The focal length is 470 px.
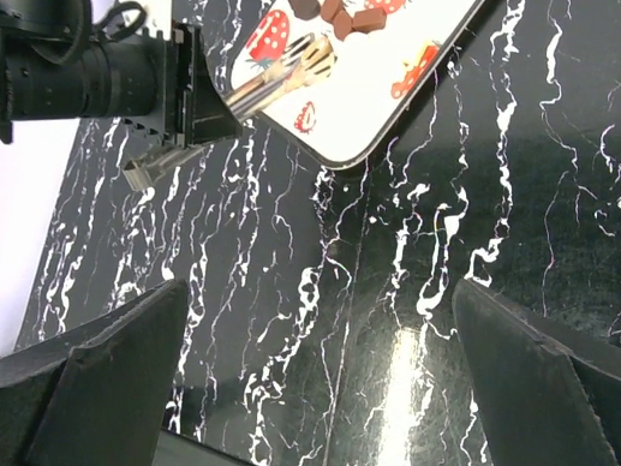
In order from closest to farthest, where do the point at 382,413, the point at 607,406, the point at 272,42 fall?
the point at 607,406
the point at 382,413
the point at 272,42

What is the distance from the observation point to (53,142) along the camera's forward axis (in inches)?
33.53

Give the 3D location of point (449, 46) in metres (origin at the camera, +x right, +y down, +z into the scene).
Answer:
(0.137, -0.184, 0.456)

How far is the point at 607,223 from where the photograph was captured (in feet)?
1.172

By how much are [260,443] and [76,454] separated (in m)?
0.429

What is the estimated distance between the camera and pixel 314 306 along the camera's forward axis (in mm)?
482

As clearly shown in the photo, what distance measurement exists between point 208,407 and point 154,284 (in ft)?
0.605

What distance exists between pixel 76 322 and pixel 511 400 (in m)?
0.710

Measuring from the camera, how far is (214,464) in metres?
0.496

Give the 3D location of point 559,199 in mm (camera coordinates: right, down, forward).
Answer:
(205, -27, 380)

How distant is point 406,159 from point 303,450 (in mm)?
300

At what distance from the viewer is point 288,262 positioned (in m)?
0.512

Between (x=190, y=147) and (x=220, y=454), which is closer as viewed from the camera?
(x=190, y=147)

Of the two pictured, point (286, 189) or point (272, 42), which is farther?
point (272, 42)

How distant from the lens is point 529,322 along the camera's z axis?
0.101 metres

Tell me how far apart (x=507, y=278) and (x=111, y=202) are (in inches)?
22.75

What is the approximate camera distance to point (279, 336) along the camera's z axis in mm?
495

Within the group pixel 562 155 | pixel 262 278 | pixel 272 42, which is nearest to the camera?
pixel 562 155

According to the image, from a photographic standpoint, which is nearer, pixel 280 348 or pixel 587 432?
pixel 587 432

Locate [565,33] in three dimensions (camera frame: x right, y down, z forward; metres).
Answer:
(0.229, -0.180, 0.410)

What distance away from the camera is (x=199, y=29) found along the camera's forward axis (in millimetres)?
371

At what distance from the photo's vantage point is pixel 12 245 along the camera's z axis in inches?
31.90

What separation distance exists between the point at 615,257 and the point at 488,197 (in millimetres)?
110
